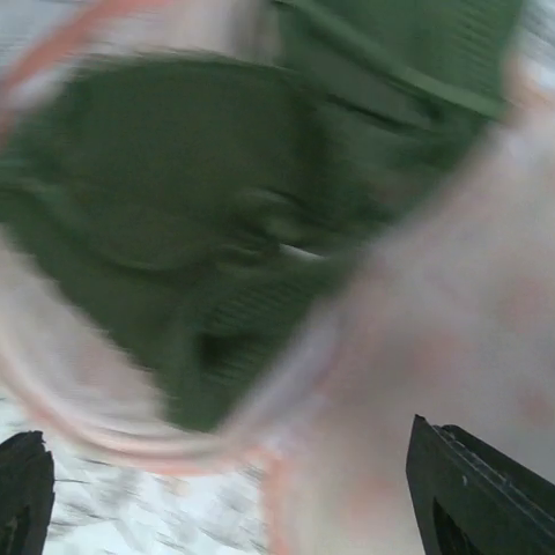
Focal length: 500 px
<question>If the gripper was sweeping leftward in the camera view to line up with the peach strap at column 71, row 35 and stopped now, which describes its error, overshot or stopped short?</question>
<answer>Stopped short</answer>
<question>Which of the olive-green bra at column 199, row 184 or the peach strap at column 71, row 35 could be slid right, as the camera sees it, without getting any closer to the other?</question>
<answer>The olive-green bra</answer>
